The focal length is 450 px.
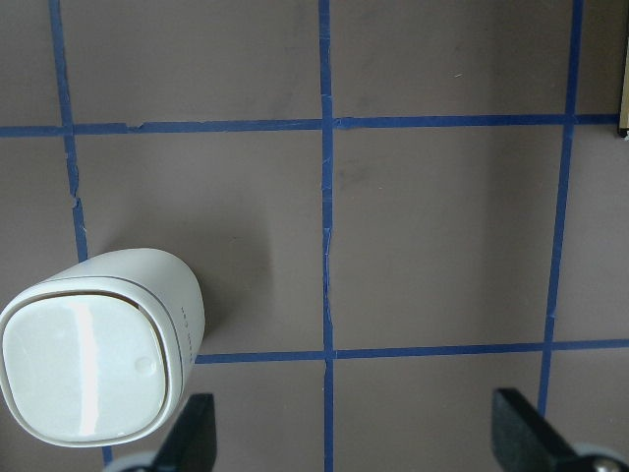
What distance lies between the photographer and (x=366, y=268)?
0.46 metres

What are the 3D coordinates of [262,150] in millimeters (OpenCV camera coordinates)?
(-55, -78, 435)

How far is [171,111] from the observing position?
42.3 cm

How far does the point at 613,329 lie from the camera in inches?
19.27

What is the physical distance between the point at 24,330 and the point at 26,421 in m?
0.07

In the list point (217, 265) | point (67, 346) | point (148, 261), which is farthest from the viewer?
point (217, 265)

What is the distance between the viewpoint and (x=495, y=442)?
14.2 centimetres

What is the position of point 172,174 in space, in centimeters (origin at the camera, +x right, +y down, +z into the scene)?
(-14.2, -5.6, 43.6)

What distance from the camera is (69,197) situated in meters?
0.43

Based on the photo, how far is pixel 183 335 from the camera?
358mm

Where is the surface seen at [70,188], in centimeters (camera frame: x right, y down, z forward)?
(-23.9, -4.3, 43.2)

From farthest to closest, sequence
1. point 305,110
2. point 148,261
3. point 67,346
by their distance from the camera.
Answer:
point 305,110 → point 148,261 → point 67,346

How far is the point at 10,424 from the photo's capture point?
1.581 ft

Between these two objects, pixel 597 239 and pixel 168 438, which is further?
pixel 597 239

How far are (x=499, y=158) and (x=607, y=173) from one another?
11.3 centimetres

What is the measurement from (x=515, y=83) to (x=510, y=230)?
0.14m

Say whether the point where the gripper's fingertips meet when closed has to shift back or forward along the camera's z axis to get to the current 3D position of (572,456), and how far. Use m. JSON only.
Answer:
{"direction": "back", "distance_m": 0.049}

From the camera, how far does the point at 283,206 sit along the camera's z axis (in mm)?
447

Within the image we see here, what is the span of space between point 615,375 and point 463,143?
1.035ft

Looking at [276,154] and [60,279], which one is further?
[276,154]

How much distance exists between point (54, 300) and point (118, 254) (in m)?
0.11

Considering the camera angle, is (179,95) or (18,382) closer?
(18,382)

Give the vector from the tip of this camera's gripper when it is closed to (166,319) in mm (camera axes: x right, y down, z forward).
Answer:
(-124, 3, 175)

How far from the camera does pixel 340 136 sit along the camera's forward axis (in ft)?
1.43

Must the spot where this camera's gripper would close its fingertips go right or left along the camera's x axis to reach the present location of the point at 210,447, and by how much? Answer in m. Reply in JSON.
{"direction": "left", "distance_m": 0.044}

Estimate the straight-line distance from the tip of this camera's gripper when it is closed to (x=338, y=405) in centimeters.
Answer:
35.9

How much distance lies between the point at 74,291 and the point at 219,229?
0.515ft
